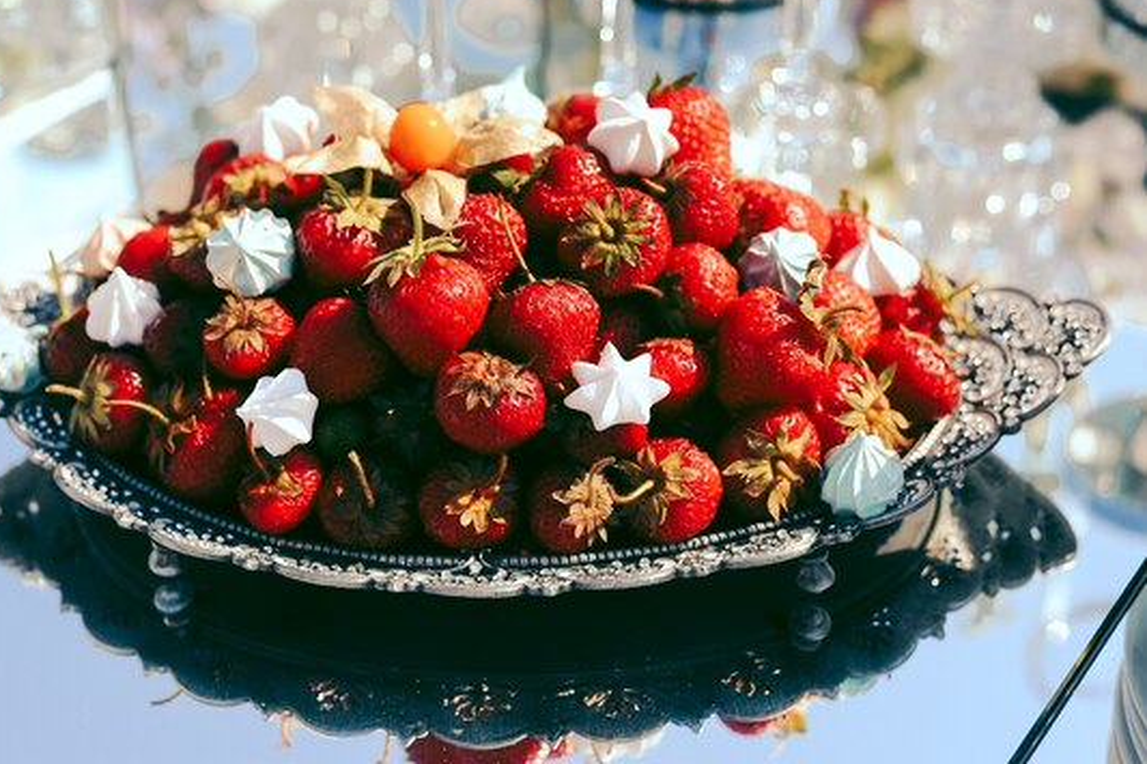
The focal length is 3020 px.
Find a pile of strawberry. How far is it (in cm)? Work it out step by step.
Position in the image: (508, 345)
Edges: (44, 358), (935, 338)
Apparent size = sqrt((935 - 44)^2 + (358 - 338)^2) = 891 px
True size: about 27.3 cm
Depth = focal length * true size / apparent size = 3020 * 27.3 / 891 = 92.5 cm
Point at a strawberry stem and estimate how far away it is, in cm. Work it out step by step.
Position in the image: (513, 239)
Edges: (498, 201), (530, 280)
Apparent size = sqrt((530 - 498)^2 + (280 - 201)^2) = 85 px
True size: about 2.6 cm
Depth = focal length * true size / apparent size = 3020 * 2.6 / 85 = 92.4 cm
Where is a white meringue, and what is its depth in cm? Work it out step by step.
Position in the image: (616, 390)
Edges: (567, 397), (668, 388)
Apparent size = sqrt((668 - 567)^2 + (397 - 388)^2) = 101 px
True size: about 3.0 cm
Depth = focal length * true size / apparent size = 3020 * 3.0 / 101 = 89.7 cm
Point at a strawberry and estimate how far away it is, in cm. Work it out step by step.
Position in the image: (425, 302)
Edges: (416, 220), (433, 373)
Apparent size = sqrt((433 - 416)^2 + (373 - 220)^2) = 154 px
True size: about 4.6 cm
Depth = focal length * true size / apparent size = 3020 * 4.6 / 154 = 90.2 cm
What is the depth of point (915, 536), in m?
0.987
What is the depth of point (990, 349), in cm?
100.2
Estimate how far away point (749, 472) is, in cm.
91.3
